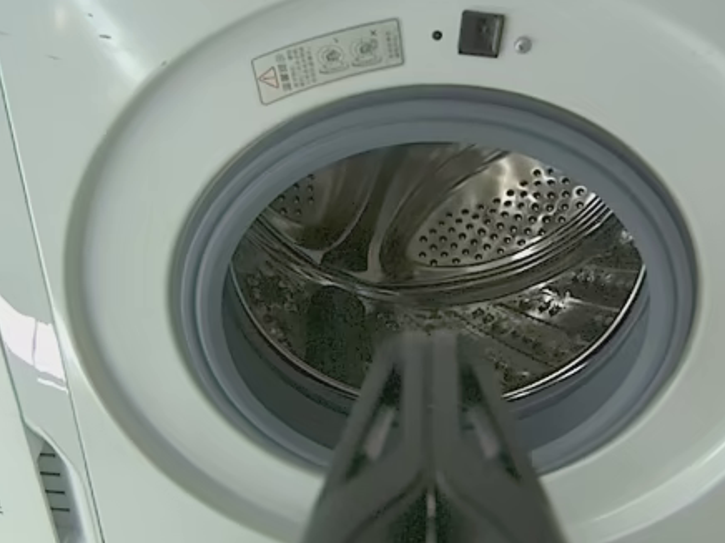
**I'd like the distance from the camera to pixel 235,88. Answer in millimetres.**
449

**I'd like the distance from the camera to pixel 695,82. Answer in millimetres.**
429

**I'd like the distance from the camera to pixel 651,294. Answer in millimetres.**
515

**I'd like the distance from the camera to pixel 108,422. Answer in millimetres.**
592

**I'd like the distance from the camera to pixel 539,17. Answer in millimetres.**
415

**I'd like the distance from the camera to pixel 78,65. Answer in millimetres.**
431

